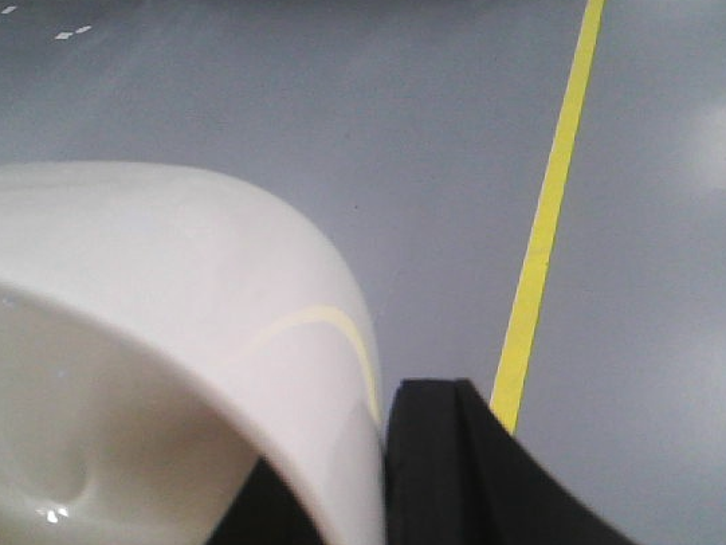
camera depth of the white bin located at x=152, y=297: 9.0 centimetres
distance camera to the spot at x=116, y=101: 223.6 centimetres
camera depth of the spot at x=682, y=406: 118.7 centimetres
the spot at x=677, y=79 distance from viewpoint: 182.6 centimetres
distance from camera to the spot at x=493, y=367: 130.1 centimetres
